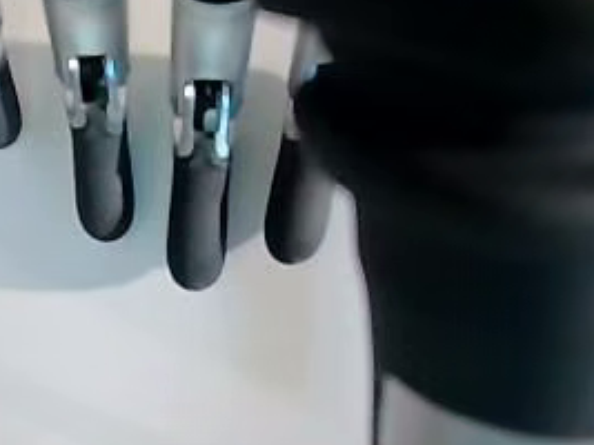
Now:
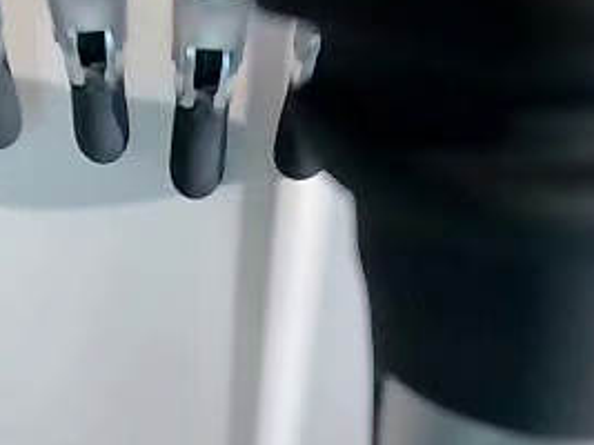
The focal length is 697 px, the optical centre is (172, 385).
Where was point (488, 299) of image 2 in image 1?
on the gripper
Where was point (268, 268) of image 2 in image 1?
hidden
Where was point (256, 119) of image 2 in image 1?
hidden
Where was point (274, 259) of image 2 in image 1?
hidden
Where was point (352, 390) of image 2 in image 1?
out of view
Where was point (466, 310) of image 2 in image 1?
on the gripper
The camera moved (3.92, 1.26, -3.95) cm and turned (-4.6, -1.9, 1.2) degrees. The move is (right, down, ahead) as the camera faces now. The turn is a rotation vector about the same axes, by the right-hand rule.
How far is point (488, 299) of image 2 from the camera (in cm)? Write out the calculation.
Same point in image 1: it moves with the camera, so can't triangulate
Depth ≈ 5.6 cm
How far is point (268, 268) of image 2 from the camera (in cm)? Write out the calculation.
Same point in image 1: hidden, so can't triangulate
Depth ≈ 17.5 cm
